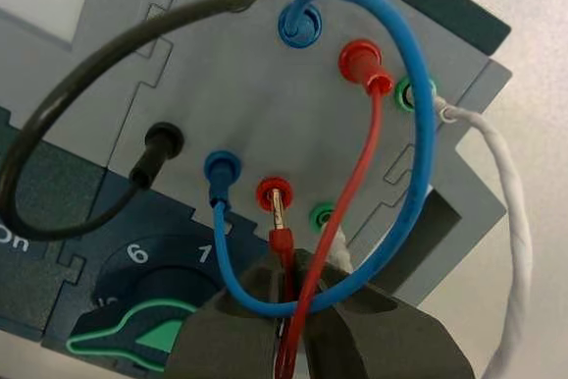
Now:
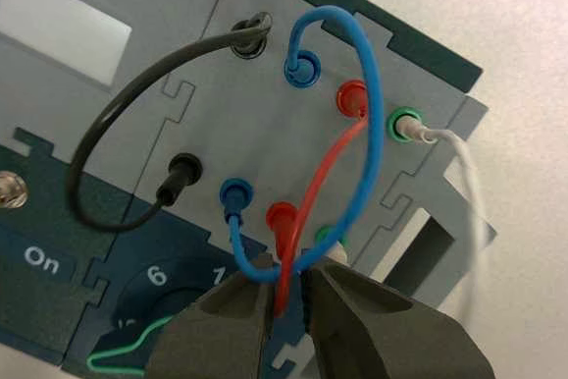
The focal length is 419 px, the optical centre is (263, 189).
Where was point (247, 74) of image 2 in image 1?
[234, 30]
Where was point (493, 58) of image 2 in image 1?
[513, 6]
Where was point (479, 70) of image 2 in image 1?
[507, 29]
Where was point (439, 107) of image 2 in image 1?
[458, 72]
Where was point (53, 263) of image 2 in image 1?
[22, 241]
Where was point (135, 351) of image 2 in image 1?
[118, 333]
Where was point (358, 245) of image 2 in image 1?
[358, 222]
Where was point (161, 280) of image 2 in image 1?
[142, 258]
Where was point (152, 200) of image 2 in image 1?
[127, 178]
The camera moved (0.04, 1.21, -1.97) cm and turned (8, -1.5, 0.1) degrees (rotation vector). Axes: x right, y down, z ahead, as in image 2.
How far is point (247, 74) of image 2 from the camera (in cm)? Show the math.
Same point in image 1: (234, 30)
Lens distortion: small
Corrected for the turn = (234, 30) rotated by (-8, 1.5, -0.1) degrees = (246, 94)
Disparity in y = 94 - 74 = 20 px
Pixels from centre = 94 - 189 = -95 px
Depth = (focal length * move down - pixels from centre * move ahead) / disparity = (419 * 1.21 - (-95) * (-1.97)) / 20 = (506.99 - 187.15) / 20 = 319.84 / 20 = 16.0 cm
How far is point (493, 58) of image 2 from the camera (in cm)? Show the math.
Same point in image 1: (513, 6)
Lens distortion: small
Corrected for the turn = (513, 6) rotated by (-8, 1.5, -0.1) degrees = (515, 69)
Disparity in x = 515 - 493 = 22 px
Pixels from centre = 515 - 263 = 252 px
Depth = (focal length * move right - pixels from centre * move ahead) / disparity = (419 * 0.04 - 252 * (-1.97)) / 22 = (16.76 - (-496.44)) / 22 = 513.2 / 22 = 23.3 cm
